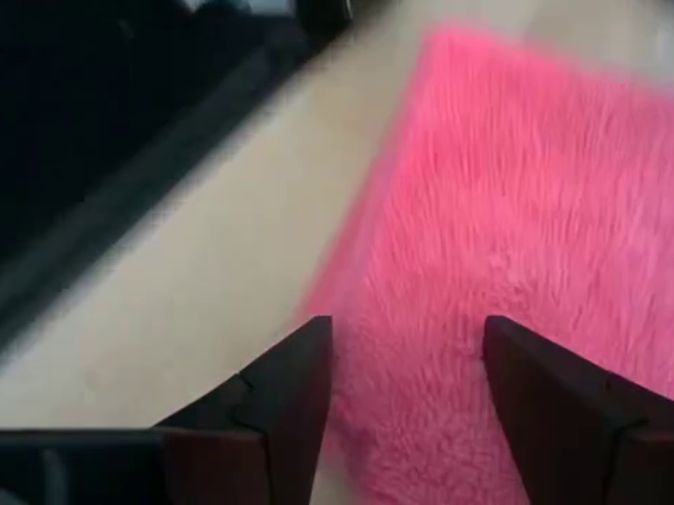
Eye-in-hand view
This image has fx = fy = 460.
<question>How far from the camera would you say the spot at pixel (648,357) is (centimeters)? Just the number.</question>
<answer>11.0</answer>
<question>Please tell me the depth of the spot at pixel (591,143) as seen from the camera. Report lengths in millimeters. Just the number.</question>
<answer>139</answer>
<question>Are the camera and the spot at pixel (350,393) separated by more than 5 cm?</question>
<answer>Yes.</answer>
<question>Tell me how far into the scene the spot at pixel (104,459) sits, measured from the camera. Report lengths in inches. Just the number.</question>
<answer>1.5</answer>
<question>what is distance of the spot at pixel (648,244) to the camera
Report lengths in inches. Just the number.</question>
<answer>4.8</answer>
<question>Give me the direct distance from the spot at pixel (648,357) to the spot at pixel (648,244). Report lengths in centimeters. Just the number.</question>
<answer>3.3</answer>
